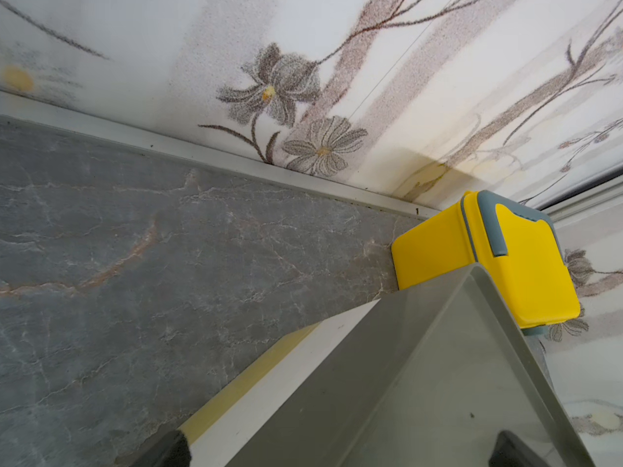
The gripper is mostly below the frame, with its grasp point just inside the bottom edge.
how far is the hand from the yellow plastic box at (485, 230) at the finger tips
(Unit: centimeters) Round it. 33
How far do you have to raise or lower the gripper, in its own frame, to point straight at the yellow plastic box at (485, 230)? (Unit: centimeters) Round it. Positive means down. 5
